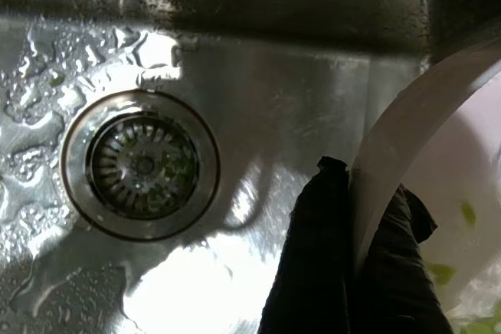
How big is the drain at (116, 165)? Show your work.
Physical span ≈ 11.7 cm
Edge pixels: (62, 165), (217, 165)
Apparent span = 217 − 62 = 155 px
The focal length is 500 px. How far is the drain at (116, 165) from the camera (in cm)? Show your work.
Distance from the camera = focal length × physical span / apparent span = 500 × 11.7 / 155 = 37.7 cm
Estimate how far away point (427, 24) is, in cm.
36.8
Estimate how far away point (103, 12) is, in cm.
35.4
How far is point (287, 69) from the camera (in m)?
0.401
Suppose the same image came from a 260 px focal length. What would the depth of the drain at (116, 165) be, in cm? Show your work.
Distance from the camera = focal length × physical span / apparent span = 260 × 11.7 / 155 = 19.6 cm
